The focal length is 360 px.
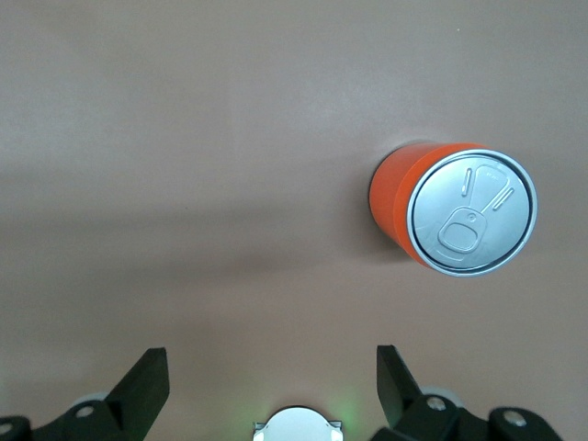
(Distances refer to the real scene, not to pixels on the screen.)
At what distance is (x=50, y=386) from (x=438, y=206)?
2.779 ft

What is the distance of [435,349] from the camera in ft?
2.35

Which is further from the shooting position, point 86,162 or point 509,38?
point 86,162

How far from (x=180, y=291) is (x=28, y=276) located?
302mm

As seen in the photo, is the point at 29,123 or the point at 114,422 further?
the point at 29,123

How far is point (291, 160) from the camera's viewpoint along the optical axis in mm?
639

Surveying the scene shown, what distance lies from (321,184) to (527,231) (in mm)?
329

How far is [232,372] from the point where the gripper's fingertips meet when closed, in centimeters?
63.7

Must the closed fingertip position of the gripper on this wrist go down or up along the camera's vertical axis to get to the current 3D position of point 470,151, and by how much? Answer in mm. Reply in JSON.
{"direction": "up", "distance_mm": 147}

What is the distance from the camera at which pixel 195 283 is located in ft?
2.27

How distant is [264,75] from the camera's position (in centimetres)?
60.8

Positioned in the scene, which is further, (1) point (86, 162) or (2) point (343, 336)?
(2) point (343, 336)

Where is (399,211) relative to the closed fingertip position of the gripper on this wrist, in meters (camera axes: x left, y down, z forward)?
(-0.149, -0.073, 0.314)

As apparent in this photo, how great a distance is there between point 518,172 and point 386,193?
0.566 feet

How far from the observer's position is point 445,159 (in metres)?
0.44

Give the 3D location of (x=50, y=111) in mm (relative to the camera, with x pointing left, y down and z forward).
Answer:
(436, -195, 623)

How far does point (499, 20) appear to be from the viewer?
1.915ft

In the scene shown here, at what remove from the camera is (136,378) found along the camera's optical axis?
5.04 inches

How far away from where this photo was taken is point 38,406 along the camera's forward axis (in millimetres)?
759

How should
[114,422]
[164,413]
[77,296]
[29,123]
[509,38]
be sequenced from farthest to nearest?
1. [164,413]
2. [77,296]
3. [29,123]
4. [509,38]
5. [114,422]

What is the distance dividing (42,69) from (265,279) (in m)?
0.54

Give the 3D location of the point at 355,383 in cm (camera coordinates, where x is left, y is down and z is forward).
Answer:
(-12.3, 33.7, 73.8)

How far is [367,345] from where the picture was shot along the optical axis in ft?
2.36

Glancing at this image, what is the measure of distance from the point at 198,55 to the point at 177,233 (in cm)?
31.9

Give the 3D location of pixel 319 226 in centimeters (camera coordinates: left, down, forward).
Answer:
(-4.3, 0.8, 66.5)

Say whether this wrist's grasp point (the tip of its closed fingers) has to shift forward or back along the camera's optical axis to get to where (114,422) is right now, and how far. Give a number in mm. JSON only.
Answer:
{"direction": "back", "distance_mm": 61}

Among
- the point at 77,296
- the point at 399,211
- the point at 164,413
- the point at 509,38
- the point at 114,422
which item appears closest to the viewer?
the point at 114,422
